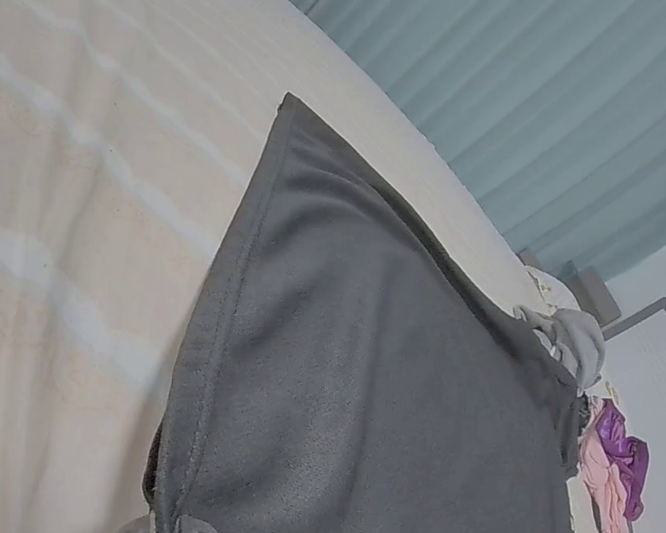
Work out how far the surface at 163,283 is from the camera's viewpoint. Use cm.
15.4 centimetres
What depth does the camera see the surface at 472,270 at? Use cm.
66.5 centimetres
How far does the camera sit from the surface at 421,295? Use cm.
36.8 centimetres
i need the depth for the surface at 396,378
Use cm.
25.8 centimetres
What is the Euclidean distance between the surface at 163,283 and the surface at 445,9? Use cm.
166.5 centimetres
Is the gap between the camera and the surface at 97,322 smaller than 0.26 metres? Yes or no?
yes
